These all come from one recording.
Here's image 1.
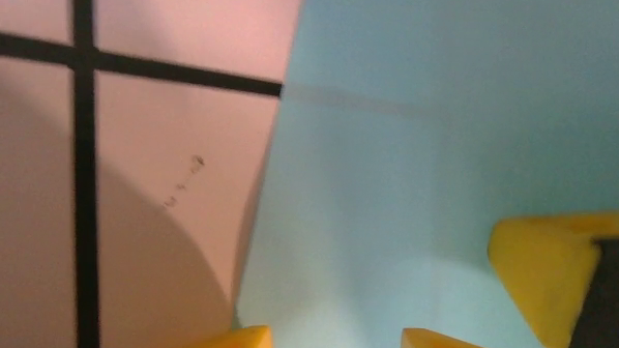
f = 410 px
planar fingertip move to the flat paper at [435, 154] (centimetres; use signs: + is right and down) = +3.3, -2.5
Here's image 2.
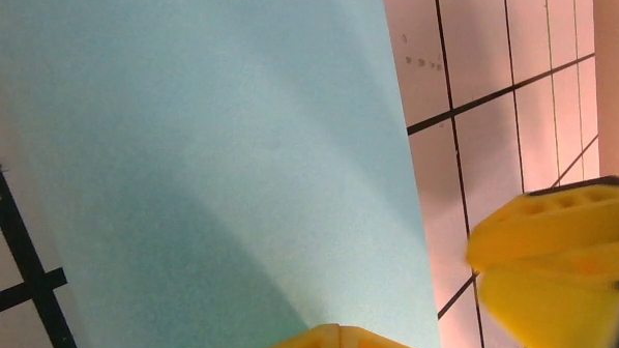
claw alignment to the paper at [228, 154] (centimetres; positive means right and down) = -3.2, -3.0
